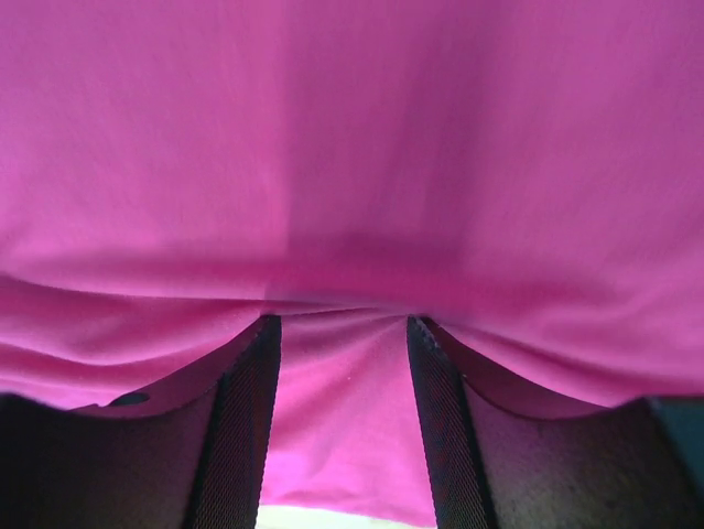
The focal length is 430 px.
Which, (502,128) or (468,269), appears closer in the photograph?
(502,128)

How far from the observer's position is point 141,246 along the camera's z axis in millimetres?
129

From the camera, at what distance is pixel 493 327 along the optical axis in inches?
5.54

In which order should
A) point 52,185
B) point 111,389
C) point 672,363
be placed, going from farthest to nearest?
point 111,389
point 672,363
point 52,185

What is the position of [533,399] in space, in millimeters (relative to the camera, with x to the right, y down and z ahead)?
(32, 24, 74)

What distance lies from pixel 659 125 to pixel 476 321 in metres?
0.073

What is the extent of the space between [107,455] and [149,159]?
8.6cm

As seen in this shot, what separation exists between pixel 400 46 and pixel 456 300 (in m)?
0.077

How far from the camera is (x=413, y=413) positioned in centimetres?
17.6

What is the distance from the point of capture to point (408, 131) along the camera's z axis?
0.106m

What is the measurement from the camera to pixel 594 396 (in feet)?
0.507

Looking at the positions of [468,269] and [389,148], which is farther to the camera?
[468,269]

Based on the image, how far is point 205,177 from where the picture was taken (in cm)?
11.5

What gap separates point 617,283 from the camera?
0.419 ft

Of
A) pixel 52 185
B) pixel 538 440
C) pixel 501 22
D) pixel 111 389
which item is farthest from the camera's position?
pixel 111 389

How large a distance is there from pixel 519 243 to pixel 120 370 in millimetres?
150

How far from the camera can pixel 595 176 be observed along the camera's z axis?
0.111 meters

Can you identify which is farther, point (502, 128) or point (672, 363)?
point (672, 363)

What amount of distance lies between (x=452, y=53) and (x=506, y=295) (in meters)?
0.074

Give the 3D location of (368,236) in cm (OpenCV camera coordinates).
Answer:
(0.5, -0.8, 12.6)

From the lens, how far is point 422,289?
135 millimetres

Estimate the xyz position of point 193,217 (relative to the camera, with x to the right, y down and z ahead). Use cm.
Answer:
(-4.6, -1.4, 12.3)

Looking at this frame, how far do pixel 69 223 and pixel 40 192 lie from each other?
0.011 metres
